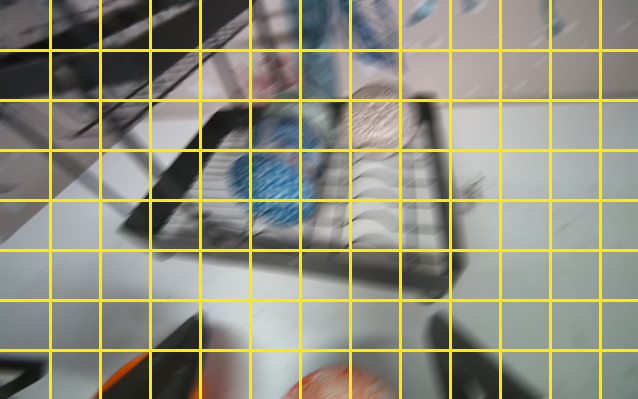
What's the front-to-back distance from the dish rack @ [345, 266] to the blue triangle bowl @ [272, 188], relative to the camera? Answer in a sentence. Relative to the camera, the blue triangle bowl @ [272, 188] is deeper than the dish rack @ [345, 266] by 91 millimetres.
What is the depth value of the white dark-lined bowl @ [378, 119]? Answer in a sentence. The z-distance from the camera to the white dark-lined bowl @ [378, 119] is 383 millimetres.
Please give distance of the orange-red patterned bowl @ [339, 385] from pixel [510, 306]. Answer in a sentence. A string stretched from the orange-red patterned bowl @ [339, 385] to pixel [510, 306] would measure 190 millimetres.
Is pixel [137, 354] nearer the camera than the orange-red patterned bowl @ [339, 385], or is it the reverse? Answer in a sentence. Of pixel [137, 354] and the orange-red patterned bowl @ [339, 385], the camera is closer to the orange-red patterned bowl @ [339, 385].
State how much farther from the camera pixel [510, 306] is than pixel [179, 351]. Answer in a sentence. Pixel [510, 306] sits deeper in the scene than pixel [179, 351], by 151 millimetres.
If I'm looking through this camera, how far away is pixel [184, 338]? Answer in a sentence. Pixel [184, 338] has a depth from the camera of 80 millimetres.
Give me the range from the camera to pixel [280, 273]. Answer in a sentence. The camera is separated from pixel [280, 273] by 293 millimetres.
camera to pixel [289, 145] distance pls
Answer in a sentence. Looking through the camera, pixel [289, 145] is about 338 millimetres away.
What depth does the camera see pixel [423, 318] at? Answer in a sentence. Pixel [423, 318] sits 234 millimetres from the camera.
